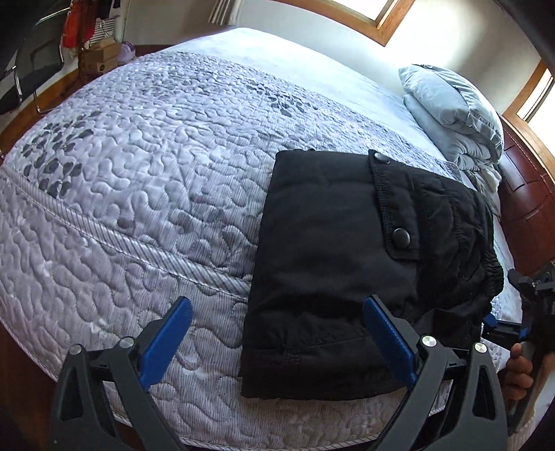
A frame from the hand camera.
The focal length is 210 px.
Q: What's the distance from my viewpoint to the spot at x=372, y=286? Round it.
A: 14 centimeters from the camera.
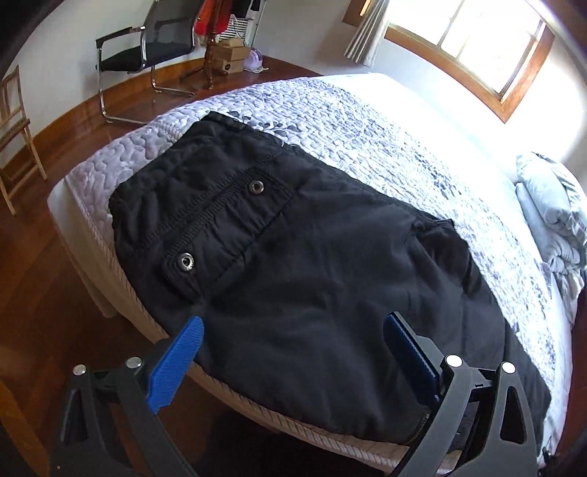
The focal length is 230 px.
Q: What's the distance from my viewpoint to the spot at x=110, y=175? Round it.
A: 18 centimeters from the camera.
